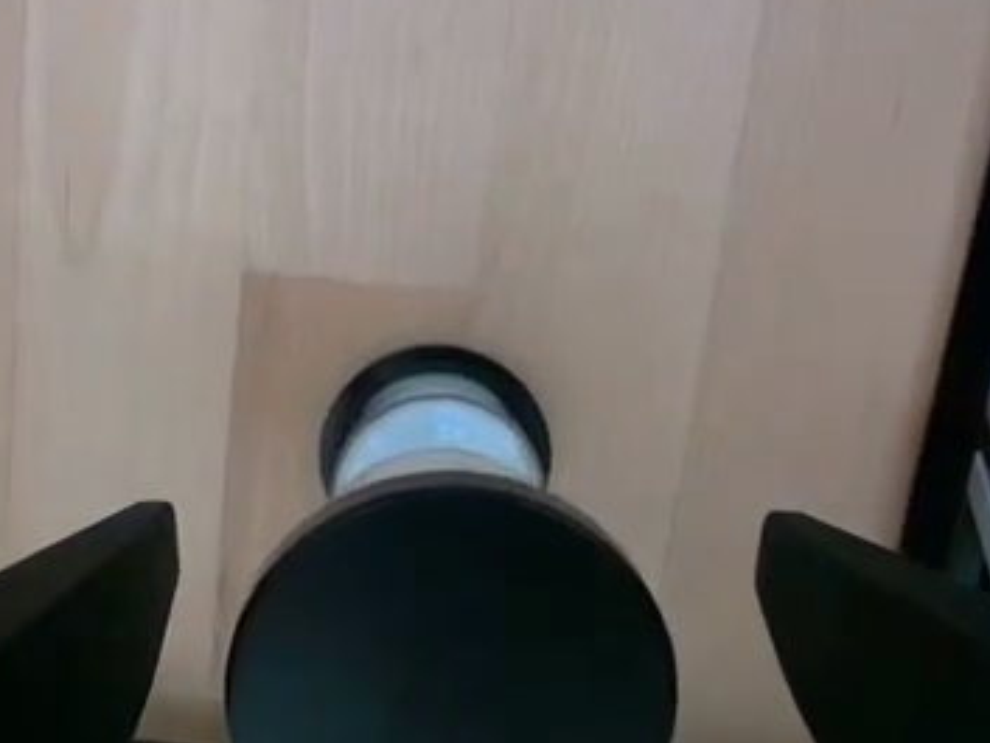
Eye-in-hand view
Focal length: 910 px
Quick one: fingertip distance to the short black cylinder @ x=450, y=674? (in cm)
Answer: 2.4 centimeters
